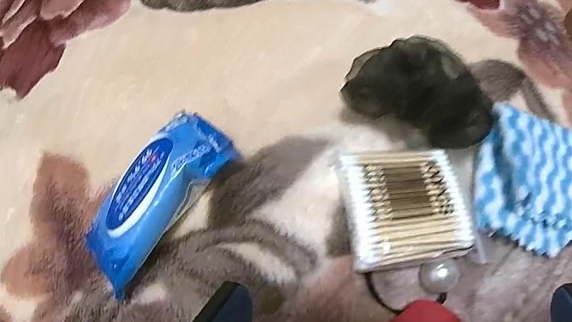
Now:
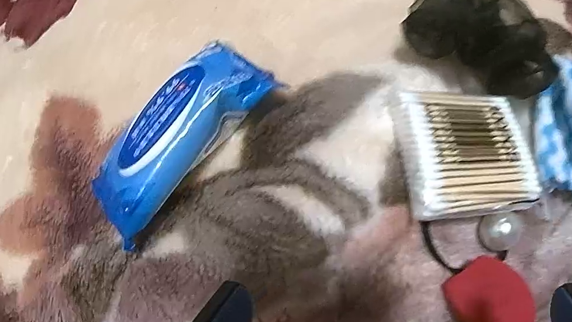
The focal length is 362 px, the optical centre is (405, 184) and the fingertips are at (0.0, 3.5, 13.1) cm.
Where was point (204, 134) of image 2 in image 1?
[175, 200]
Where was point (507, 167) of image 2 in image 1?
[440, 219]
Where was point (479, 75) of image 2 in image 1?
[422, 129]
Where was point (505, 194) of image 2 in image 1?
[437, 244]
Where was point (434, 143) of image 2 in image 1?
[370, 203]
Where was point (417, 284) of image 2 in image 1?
out of view
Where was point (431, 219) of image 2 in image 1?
[369, 270]
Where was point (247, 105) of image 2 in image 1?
[209, 174]
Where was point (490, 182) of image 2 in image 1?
[423, 234]
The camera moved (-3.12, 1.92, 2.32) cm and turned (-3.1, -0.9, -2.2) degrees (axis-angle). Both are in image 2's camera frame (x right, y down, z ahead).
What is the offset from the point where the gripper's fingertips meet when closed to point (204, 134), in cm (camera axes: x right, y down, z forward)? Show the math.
Same point in image 1: (175, 200)
Lens distortion: too large to triangulate
Depth: about 15.3 cm
Right of the camera: about -9.6 cm
Down from the camera: about -2.4 cm
Offset = (right, down, depth) - fingertips = (-9.6, -2.4, 15.3) - (0.0, 3.5, 13.1) = (-9.6, -5.9, 2.2) cm
Between the fingers? no
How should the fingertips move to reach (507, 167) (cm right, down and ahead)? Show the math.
Same point in image 1: (440, 219)
Lens distortion: small
With the camera's turn undone = (440, 219) rotated by (3.1, 0.9, 2.2) degrees = (445, 201)
Shift in x = 445 - 507 = -62 px
Pixels from centre = 445 - 405 = 40 px
Depth = (focal length * move right - pixels from centre * move ahead) / shift = (362 * (-3.12) - 40 * 2.32) / (-62) = (-1129.44 - 92.8) / (-62) = -1222.24 / (-62) = 19.7 cm
Right of the camera: about 5.7 cm
Down from the camera: about -1.0 cm
Offset = (right, down, depth) - fingertips = (5.7, -1.0, 19.7) - (0.0, 3.5, 13.1) = (5.7, -4.5, 6.6) cm
Between the fingers? no
